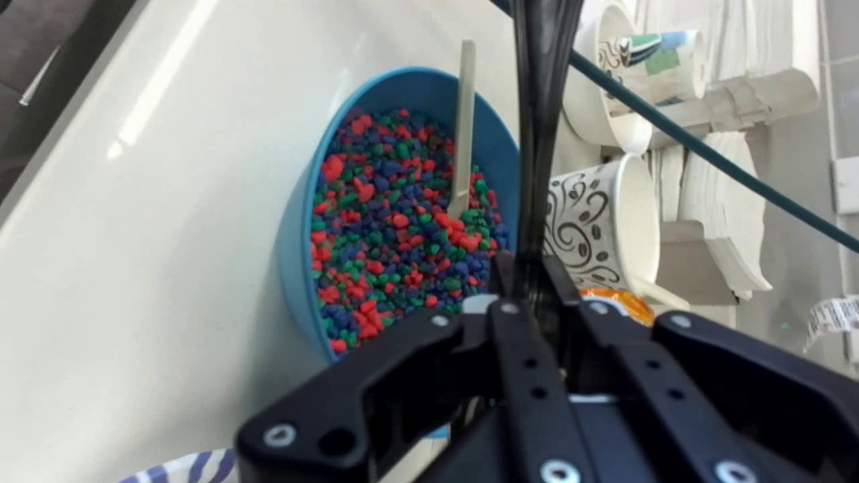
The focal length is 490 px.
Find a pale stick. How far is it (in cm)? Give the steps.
Location: (464, 127)
Edge pixels: (457, 218), (472, 40)
Size in pixels = √((472 - 457)² + (218 - 40)²) = 179 px
Real size ≈ 9.4 cm
Depth = focal length · real size / size in pixels = 490 · 9.4 / 179 = 25.7 cm
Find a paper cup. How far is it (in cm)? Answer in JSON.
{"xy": [593, 222], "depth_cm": 27.8}
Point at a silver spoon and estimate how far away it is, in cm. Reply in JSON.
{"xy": [544, 88], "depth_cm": 15.0}
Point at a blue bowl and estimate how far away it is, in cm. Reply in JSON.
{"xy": [298, 251], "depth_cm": 18.1}
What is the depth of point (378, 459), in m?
0.099
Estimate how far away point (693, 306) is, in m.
0.574
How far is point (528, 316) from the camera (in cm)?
12.4
